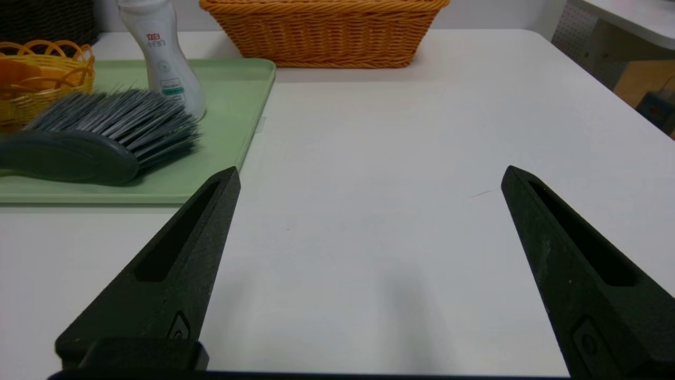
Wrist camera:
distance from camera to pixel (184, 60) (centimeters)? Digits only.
32.0

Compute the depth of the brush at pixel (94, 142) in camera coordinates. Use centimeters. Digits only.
24.8

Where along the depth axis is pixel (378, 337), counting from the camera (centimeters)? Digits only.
18.6

